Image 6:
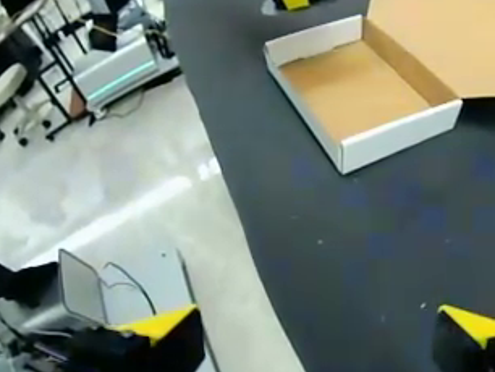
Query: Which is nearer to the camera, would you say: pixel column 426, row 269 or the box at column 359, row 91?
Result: pixel column 426, row 269
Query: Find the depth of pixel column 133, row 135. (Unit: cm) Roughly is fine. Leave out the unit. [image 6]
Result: 163
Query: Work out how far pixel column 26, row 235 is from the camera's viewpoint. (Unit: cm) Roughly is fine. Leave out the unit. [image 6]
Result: 148
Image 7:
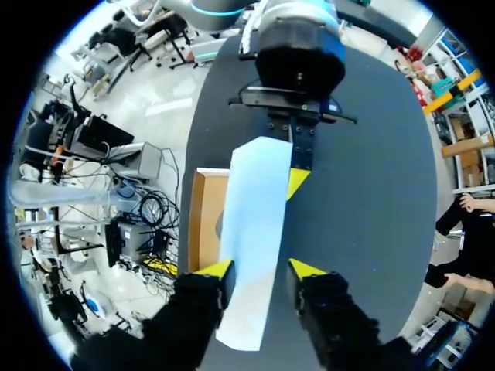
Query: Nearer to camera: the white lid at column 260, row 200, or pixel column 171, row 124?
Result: white lid at column 260, row 200
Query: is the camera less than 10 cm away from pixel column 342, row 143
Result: No.
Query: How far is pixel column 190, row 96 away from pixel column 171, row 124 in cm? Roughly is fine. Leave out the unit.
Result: 31
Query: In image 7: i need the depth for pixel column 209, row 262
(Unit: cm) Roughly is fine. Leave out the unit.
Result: 29
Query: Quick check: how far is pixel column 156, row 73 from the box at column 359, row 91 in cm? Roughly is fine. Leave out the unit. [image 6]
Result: 154
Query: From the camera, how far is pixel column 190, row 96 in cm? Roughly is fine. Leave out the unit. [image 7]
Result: 113
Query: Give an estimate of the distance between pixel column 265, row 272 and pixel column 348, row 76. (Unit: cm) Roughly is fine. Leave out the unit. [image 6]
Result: 26
